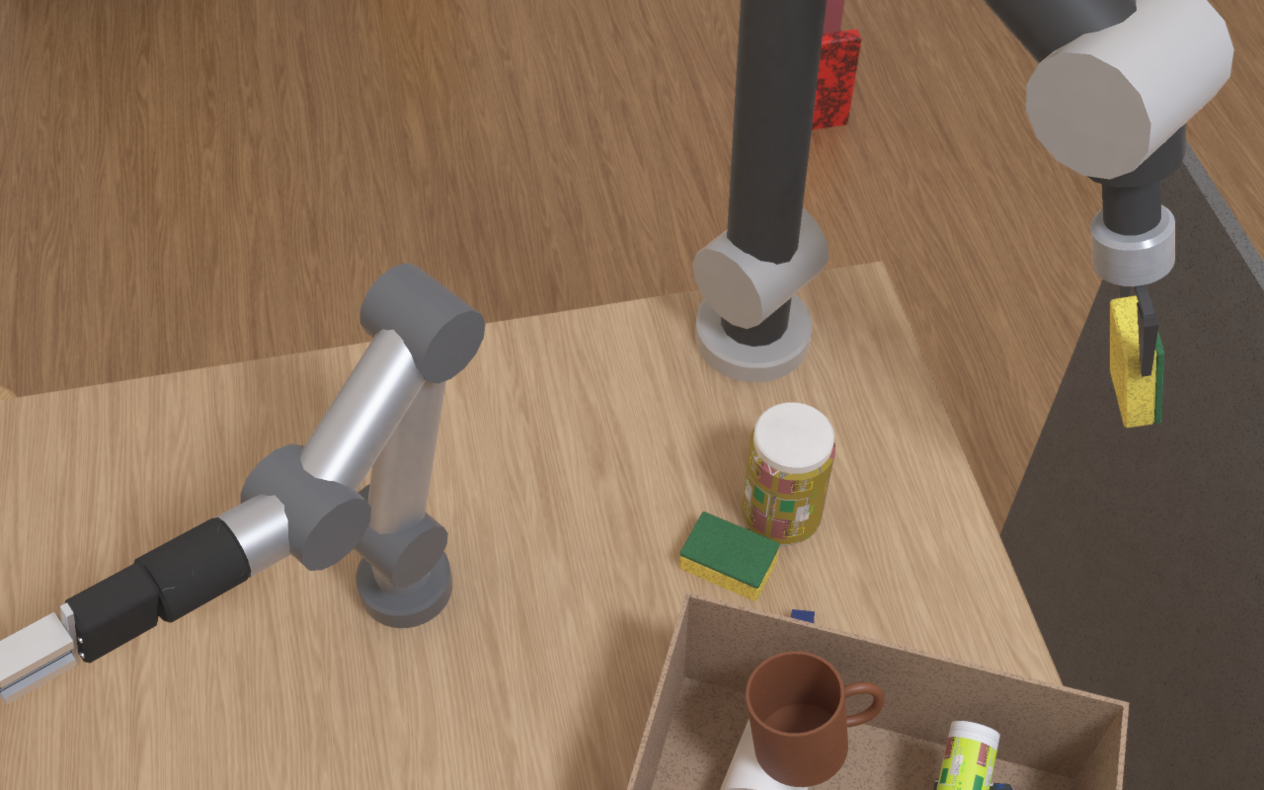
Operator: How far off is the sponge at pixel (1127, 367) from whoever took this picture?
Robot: The camera is 4.0 ft from the sponge at pixel (1127, 367).
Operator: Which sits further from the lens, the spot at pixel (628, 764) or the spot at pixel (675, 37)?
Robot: Probably the spot at pixel (675, 37).
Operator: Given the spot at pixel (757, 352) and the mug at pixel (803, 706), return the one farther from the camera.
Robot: The spot at pixel (757, 352) sits farther back.
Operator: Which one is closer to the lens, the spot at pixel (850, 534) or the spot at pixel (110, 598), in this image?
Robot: The spot at pixel (110, 598) is nearer.
